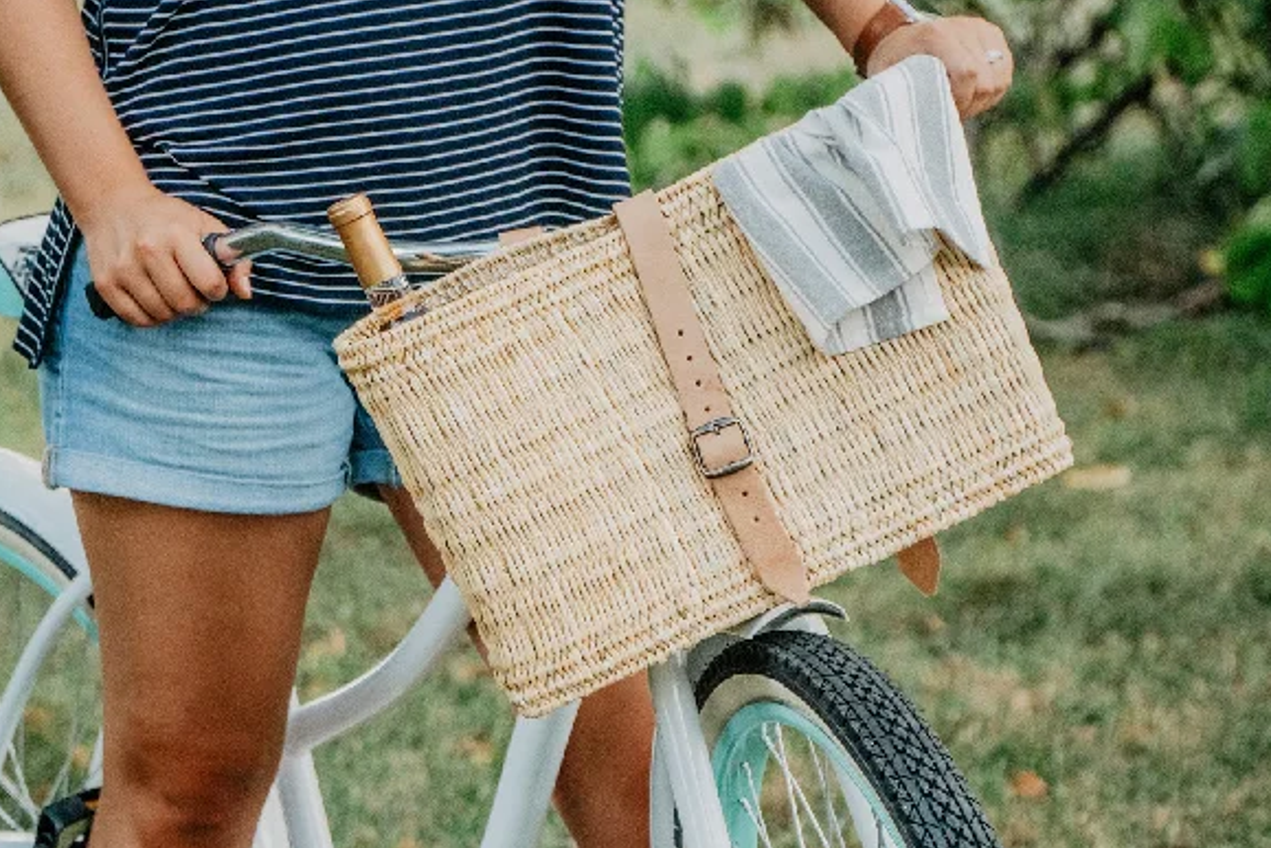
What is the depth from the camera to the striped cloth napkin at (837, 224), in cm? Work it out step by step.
Edges: (724, 206), (949, 81)
Physical size parallel to the image plane ≈ 15.2 cm
Size in the image = √((949 − 724)² + (206 − 81)²) = 257 px
Focal length ≈ 4270 px
Distance from the camera = focal length × physical size ÷ size in the image = 4270 × 15.2 ÷ 257 = 252.5 cm
